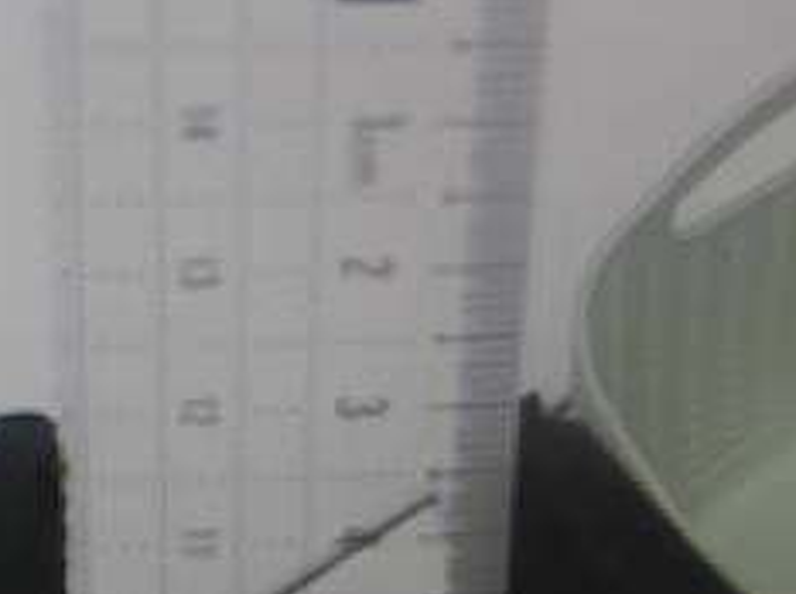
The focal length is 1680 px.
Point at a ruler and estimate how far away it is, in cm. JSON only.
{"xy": [295, 66], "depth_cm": 10.7}
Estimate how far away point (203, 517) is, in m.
0.114
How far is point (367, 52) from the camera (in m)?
0.106
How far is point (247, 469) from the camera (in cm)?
11.4
